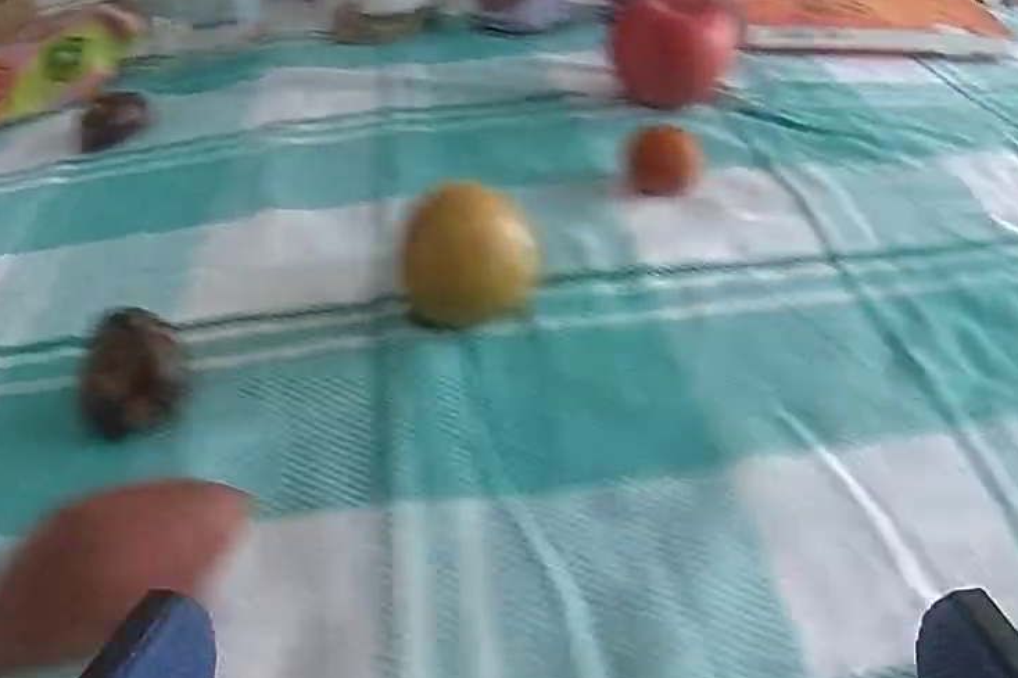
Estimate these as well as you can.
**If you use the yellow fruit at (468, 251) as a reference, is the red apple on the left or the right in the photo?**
right

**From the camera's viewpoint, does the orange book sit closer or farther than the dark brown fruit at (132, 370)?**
farther

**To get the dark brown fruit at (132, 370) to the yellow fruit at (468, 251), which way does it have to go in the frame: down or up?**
up

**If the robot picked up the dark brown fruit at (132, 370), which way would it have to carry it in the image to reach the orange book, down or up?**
up

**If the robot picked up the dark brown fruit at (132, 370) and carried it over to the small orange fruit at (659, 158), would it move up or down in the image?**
up

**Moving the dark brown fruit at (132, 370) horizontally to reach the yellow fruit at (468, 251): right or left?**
right

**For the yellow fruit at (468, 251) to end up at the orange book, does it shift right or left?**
right

